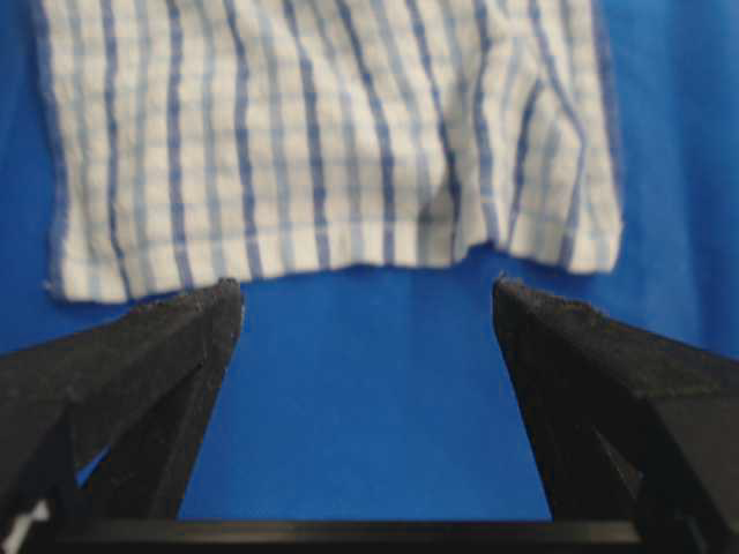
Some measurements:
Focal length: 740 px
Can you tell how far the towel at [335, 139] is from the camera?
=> approximately 12.3 in
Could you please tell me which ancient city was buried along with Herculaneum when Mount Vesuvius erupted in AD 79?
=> Pompeii was buried in that eruption.
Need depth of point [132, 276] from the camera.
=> approximately 11.9 in
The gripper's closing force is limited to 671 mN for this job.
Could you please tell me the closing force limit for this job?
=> 671 mN
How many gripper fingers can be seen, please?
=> Two gripper fingers
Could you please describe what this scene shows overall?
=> A striped cloth lies partly folded on a plain, smooth blue surface. Two dark gripper fingers reach in from the lower left and lower right, with a dark bar along the bottom edge. Nothing is being held between the fingers.
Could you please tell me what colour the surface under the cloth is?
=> The surface under the cloth is blue.
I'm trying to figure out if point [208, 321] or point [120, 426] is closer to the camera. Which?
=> point [120, 426]
